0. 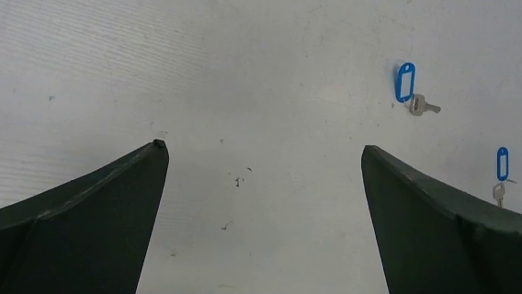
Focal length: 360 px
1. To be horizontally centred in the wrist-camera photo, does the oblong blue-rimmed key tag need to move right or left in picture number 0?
left
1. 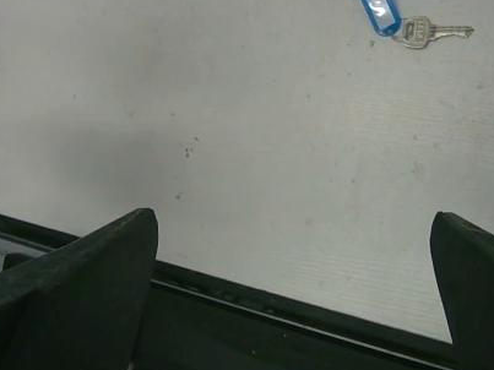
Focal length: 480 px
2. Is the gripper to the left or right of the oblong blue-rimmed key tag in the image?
left
